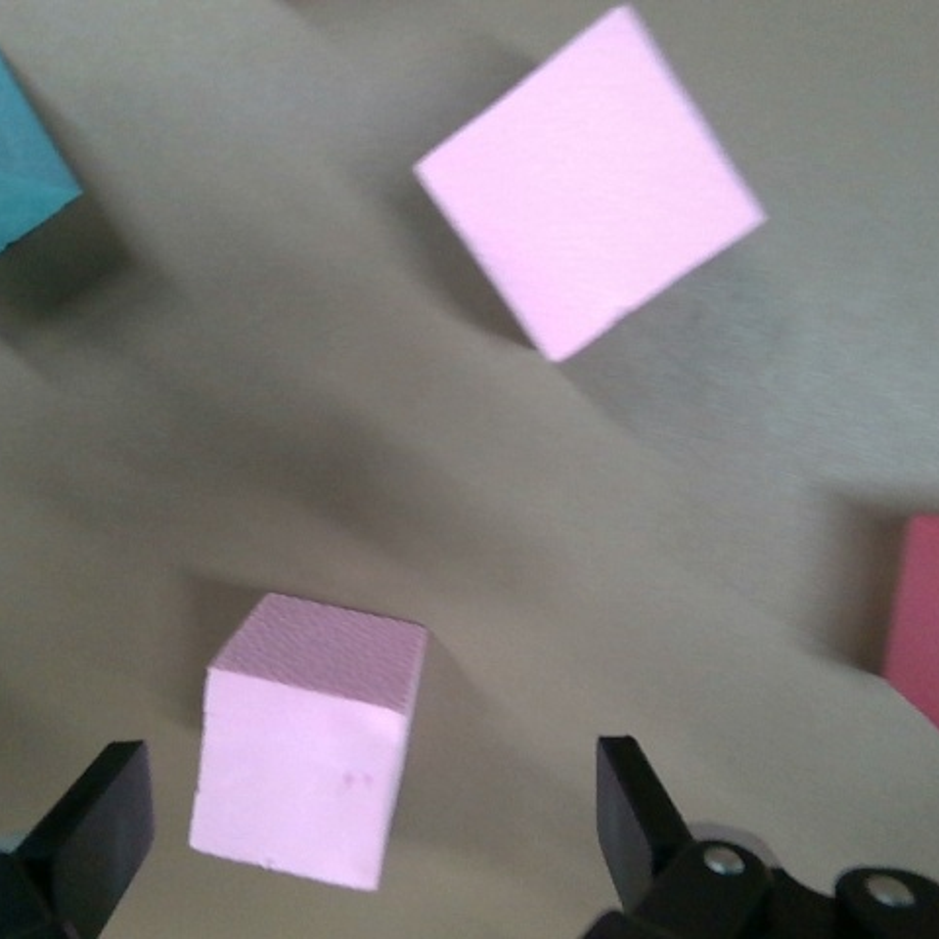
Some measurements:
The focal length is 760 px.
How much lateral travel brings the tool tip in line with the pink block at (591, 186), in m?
My estimate is 0.050 m to the right.
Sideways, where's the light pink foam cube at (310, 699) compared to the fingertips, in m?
About 0.021 m to the left.
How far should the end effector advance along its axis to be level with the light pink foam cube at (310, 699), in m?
Roughly 0.050 m ahead of the tips.
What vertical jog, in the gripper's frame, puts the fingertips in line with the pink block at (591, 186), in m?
Shift 0.125 m up.
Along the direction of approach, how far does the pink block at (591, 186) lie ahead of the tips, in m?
About 0.028 m.
